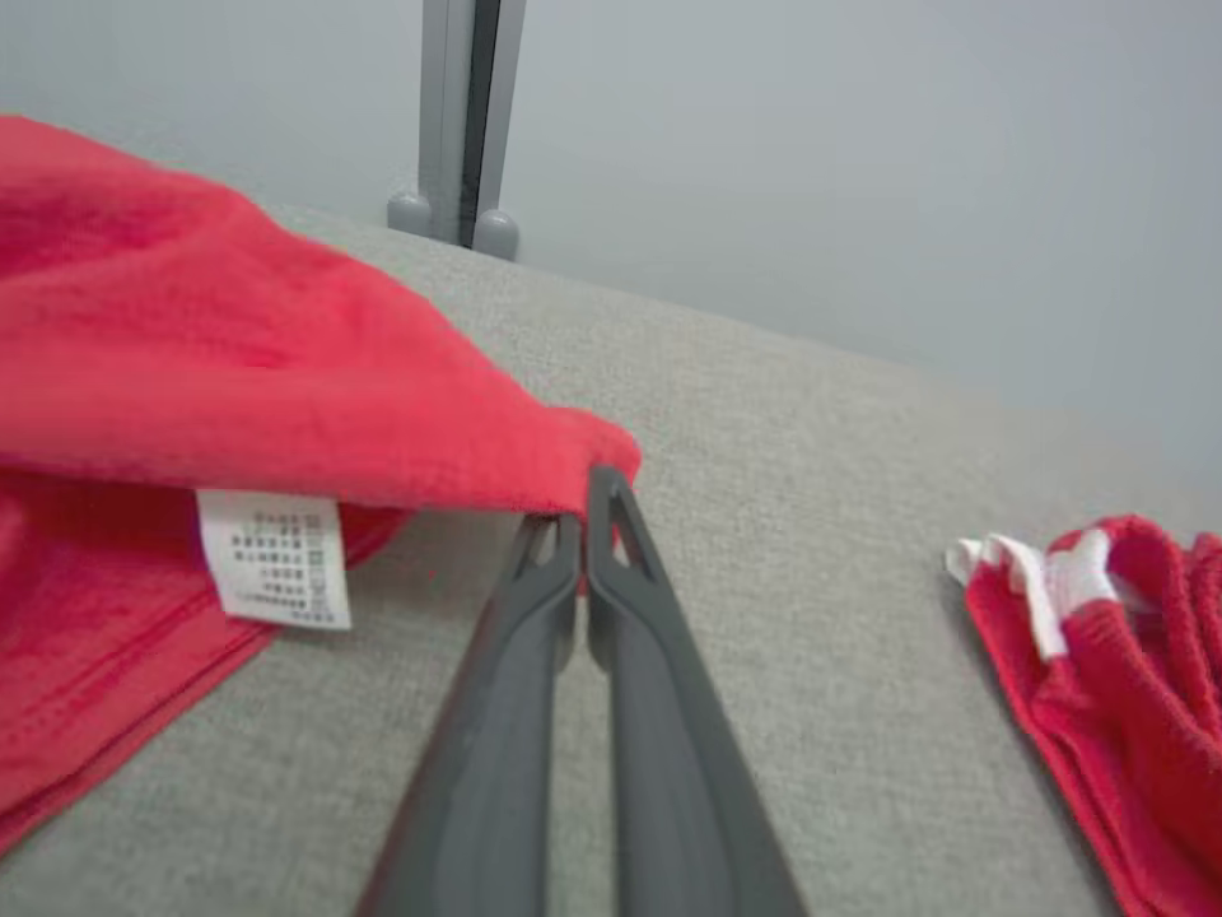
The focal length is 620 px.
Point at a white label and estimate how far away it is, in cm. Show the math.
Location: (274, 558)
Opposite edges: (204, 556), (345, 564)
Apparent span = sqrt((345 - 204)^2 + (564 - 556)^2) = 141 px
Physical span: about 2.7 cm
Depth = focal length * physical span / apparent span = 620 * 2.7 / 141 = 11.9 cm
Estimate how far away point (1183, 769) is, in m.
0.122
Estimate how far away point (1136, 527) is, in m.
0.158
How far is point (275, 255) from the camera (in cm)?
13.1
